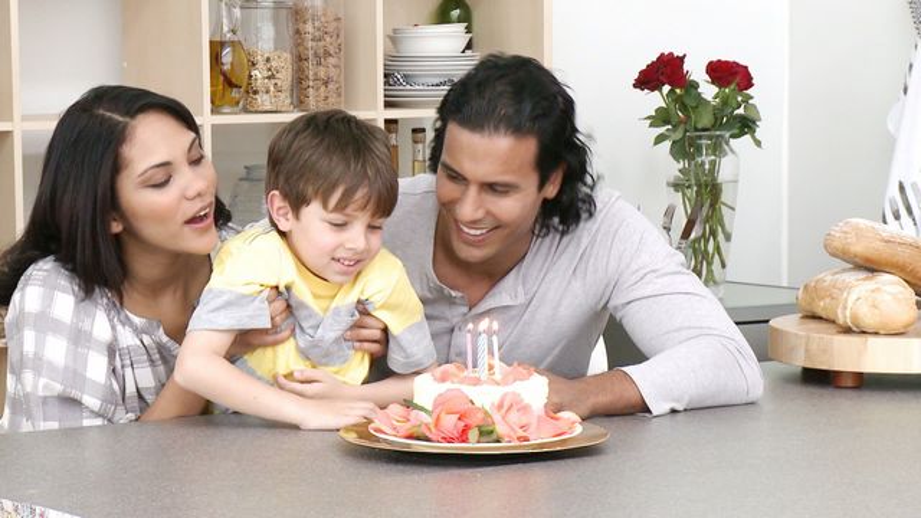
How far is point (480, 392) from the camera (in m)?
2.64
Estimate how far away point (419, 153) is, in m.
5.11
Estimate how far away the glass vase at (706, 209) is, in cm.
534.4
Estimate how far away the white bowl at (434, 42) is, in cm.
515.4
